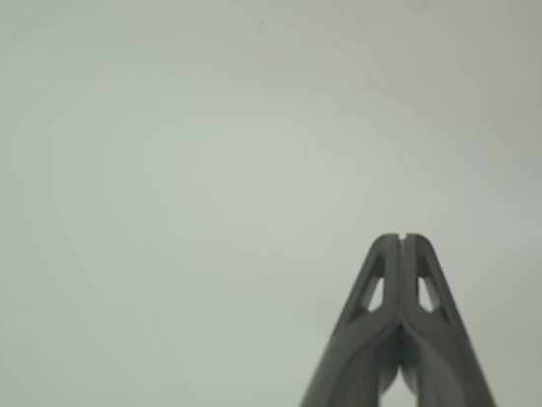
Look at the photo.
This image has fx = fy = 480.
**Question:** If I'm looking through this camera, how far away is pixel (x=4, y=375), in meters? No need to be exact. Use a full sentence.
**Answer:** The distance from the camera to pixel (x=4, y=375) is 0.82 m.

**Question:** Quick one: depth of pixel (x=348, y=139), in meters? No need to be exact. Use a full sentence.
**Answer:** Looking through the camera, pixel (x=348, y=139) is about 0.57 m away.

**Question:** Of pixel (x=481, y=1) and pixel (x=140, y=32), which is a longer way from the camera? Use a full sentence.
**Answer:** Between pixel (x=481, y=1) and pixel (x=140, y=32), the one lying at greater depth is pixel (x=140, y=32).

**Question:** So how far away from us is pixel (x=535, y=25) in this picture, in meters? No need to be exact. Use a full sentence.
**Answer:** The z-distance from the camera to pixel (x=535, y=25) is 0.47 m.

